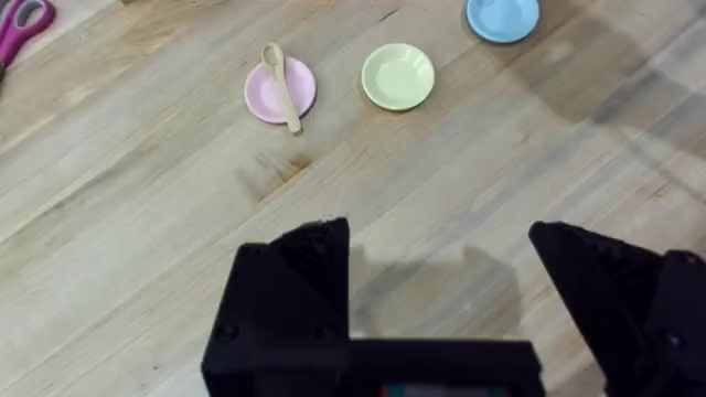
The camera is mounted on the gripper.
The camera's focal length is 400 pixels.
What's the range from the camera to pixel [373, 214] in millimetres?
419
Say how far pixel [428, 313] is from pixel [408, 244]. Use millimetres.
71
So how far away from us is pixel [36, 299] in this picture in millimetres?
418
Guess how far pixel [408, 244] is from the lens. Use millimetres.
411
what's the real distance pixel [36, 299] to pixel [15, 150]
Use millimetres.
172
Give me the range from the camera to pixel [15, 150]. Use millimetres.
455
